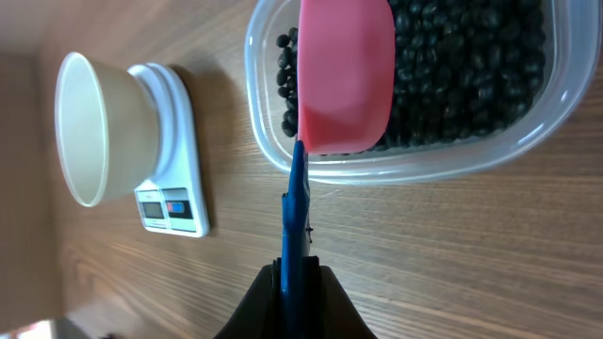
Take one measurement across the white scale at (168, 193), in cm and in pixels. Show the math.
Real span ~ 21.2 cm
Opposite edges: (150, 63), (175, 234)
Span in pixels = sqrt((175 - 150)**2 + (234 - 63)**2) = 173 px
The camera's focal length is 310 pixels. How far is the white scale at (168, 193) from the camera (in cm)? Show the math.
Distance = focal length * real span / span in pixels = 310 * 21.2 / 173 = 38.0 cm
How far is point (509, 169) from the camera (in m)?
0.172
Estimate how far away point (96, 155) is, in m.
0.404
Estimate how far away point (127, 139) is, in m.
0.302
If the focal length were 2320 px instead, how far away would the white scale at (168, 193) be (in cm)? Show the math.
Distance = focal length * real span / span in pixels = 2320 * 21.2 / 173 = 284.3 cm
